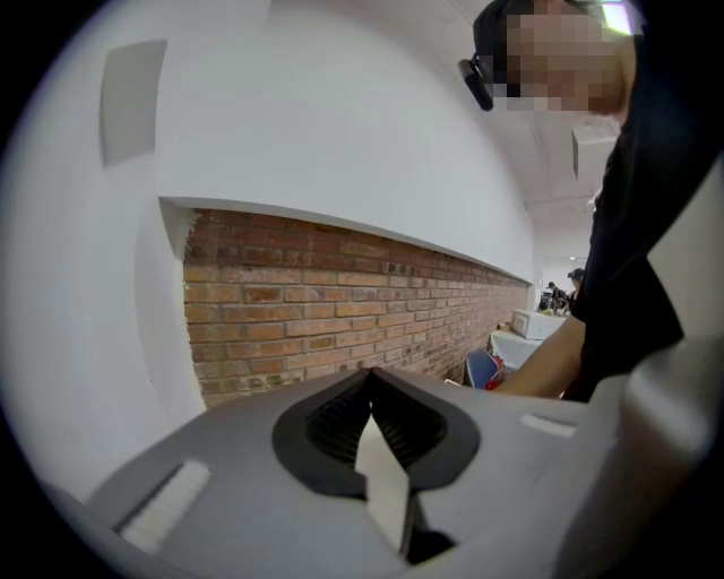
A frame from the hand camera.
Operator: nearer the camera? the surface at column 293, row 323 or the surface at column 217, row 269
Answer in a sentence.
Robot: Of the two, the surface at column 293, row 323 and the surface at column 217, row 269, the one nearest the camera is the surface at column 217, row 269.
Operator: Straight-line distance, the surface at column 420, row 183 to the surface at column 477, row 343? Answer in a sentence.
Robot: Taking depth into account, the surface at column 420, row 183 and the surface at column 477, row 343 are 1488 millimeters apart.
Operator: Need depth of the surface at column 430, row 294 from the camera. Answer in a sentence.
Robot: Looking through the camera, the surface at column 430, row 294 is about 903 millimeters away.
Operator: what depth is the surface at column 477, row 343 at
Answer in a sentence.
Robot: The depth of the surface at column 477, row 343 is 1389 millimeters.
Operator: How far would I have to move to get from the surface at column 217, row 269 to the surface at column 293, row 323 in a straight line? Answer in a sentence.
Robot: The distance separating the surface at column 217, row 269 and the surface at column 293, row 323 is roughly 286 millimeters.
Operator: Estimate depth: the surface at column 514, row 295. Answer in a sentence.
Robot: The surface at column 514, row 295 has a depth from the camera of 2175 millimeters.
